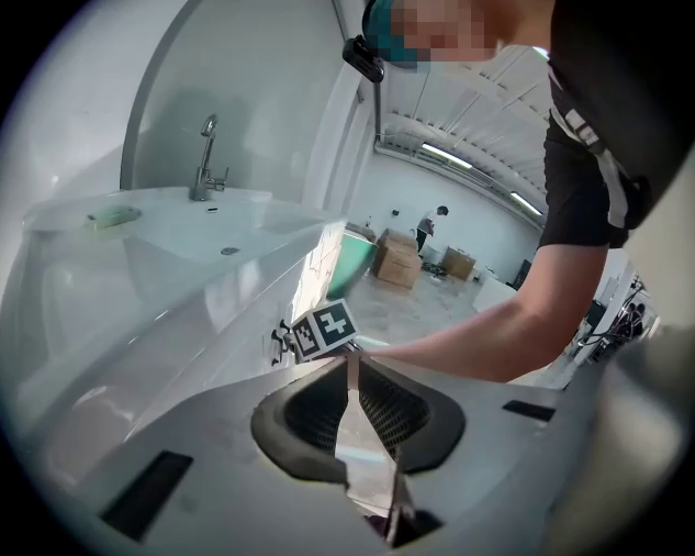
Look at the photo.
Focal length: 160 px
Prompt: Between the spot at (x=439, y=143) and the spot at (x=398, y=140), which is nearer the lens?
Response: spot at (x=439, y=143)

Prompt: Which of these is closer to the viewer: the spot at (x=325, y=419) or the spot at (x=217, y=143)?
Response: spot at (x=325, y=419)

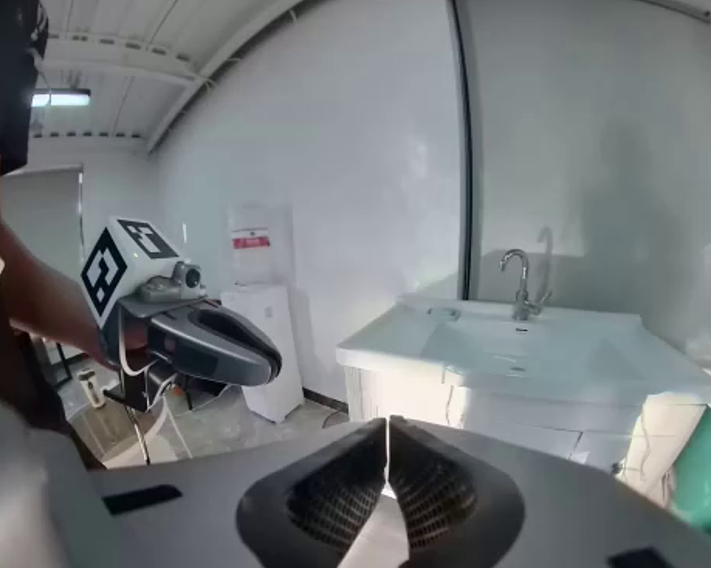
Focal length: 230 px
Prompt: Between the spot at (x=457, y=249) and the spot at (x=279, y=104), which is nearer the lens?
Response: spot at (x=457, y=249)

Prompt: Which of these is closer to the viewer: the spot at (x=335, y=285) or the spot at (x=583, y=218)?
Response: spot at (x=583, y=218)

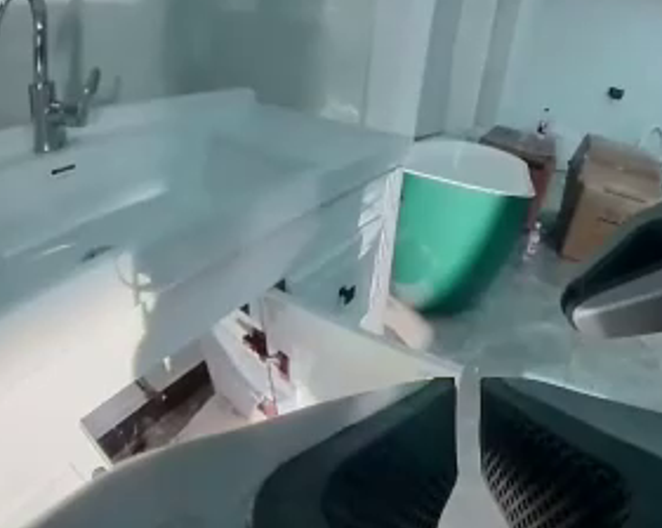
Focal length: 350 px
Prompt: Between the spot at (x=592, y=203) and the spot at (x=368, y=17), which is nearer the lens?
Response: spot at (x=368, y=17)

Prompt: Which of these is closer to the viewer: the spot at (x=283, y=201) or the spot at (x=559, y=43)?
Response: spot at (x=283, y=201)

